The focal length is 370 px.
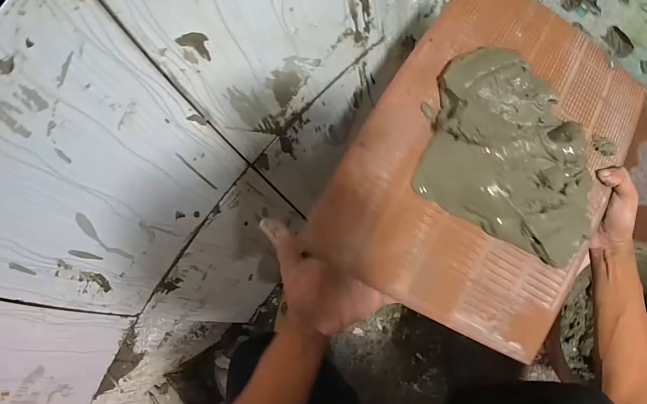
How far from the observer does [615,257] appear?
1.000 feet

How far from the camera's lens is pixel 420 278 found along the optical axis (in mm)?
307

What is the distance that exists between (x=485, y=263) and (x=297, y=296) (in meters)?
0.177

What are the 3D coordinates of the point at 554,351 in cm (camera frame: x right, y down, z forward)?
(33.3, 22.2, 44.0)

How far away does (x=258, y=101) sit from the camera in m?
0.398

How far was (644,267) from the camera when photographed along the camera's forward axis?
45.2cm

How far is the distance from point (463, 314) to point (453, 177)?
124 mm

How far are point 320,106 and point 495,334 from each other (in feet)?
1.170

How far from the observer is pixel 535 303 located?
0.296 metres

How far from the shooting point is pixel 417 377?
0.644 metres

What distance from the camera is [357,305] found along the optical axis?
35.5cm

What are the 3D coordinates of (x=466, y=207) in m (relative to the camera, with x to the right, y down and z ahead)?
(0.118, 0.004, 0.294)

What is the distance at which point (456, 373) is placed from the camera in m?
0.633

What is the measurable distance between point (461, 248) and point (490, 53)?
0.583 ft

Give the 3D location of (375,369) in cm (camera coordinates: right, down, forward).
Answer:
(9.1, 32.6, 67.4)

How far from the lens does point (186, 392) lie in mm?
680

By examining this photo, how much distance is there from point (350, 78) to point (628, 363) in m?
0.500
